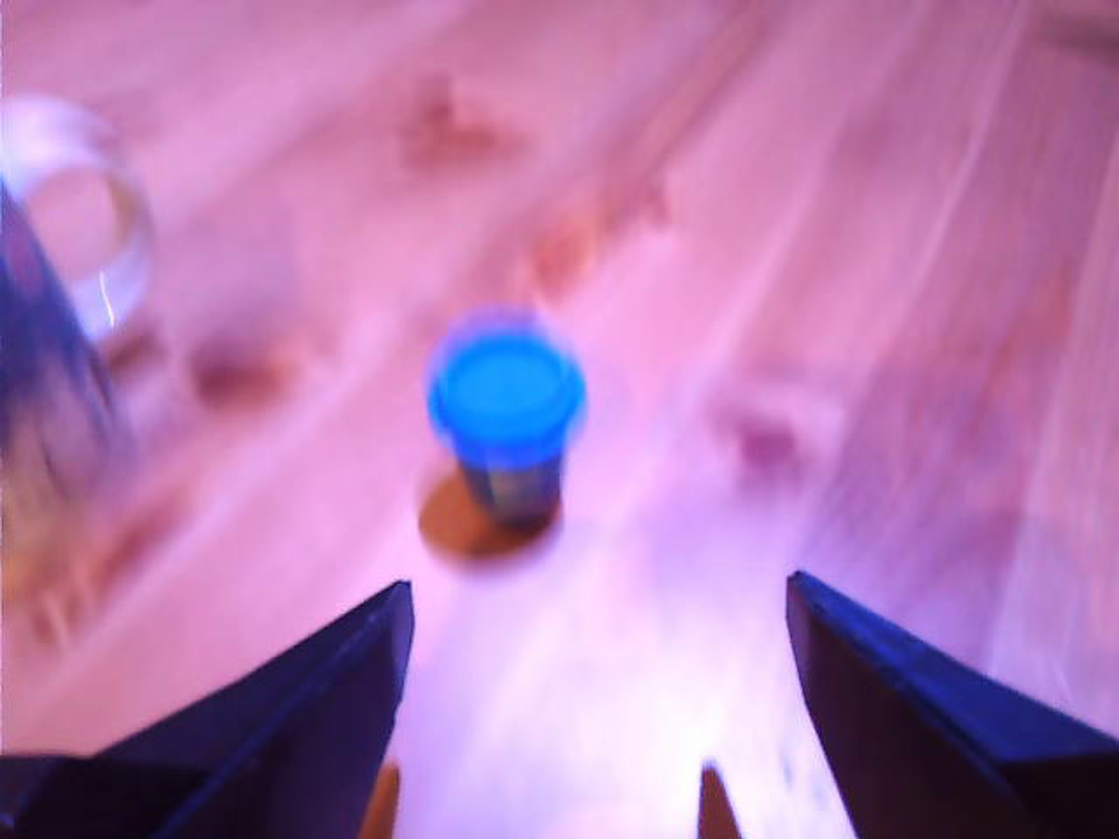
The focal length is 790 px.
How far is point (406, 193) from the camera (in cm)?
29.1
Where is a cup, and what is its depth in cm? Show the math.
Location: (507, 397)
Opposite edges: (432, 419), (581, 419)
Apparent span = 581 − 432 = 149 px
True span ≈ 3.3 cm
Distance = focal length × true span ÷ apparent span = 790 × 3.3 ÷ 149 = 17.5 cm
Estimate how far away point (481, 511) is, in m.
0.197
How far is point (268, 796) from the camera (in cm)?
8.3
